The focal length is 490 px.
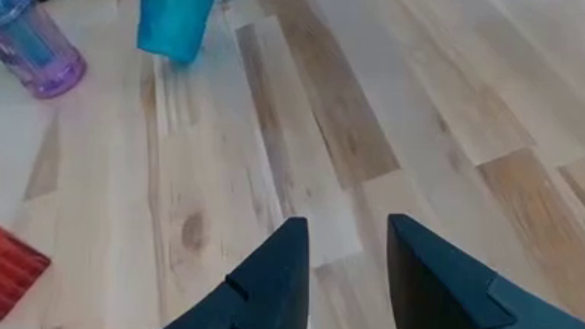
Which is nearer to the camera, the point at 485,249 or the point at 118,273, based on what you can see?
the point at 485,249

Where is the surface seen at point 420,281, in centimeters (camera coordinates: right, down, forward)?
(2.1, 1.9, 8.1)

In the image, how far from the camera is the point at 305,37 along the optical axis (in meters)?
0.458

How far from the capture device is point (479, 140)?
0.337 meters

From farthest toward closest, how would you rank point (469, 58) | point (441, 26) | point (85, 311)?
point (441, 26)
point (469, 58)
point (85, 311)

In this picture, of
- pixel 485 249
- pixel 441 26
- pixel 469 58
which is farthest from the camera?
pixel 441 26

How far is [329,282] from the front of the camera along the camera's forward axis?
0.996 feet

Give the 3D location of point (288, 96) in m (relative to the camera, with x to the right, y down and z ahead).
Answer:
(-0.003, -0.058, 0.414)

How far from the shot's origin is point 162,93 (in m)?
0.463

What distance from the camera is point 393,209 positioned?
0.323m

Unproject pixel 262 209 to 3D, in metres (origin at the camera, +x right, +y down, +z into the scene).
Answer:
(-0.021, 0.032, 0.351)

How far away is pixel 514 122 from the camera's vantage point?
1.110ft

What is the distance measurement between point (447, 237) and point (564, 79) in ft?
0.505

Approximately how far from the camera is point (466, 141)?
33.9 centimetres

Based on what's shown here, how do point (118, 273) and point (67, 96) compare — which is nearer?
point (118, 273)

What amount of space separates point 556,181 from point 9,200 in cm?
42.9

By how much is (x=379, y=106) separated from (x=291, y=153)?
0.254ft

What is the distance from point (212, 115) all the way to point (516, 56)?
0.250 metres

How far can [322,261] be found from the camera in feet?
1.028

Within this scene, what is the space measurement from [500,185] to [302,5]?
0.911ft

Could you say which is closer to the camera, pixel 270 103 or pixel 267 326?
pixel 267 326

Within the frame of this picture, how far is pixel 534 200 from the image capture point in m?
0.299

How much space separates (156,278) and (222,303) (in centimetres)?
29.0
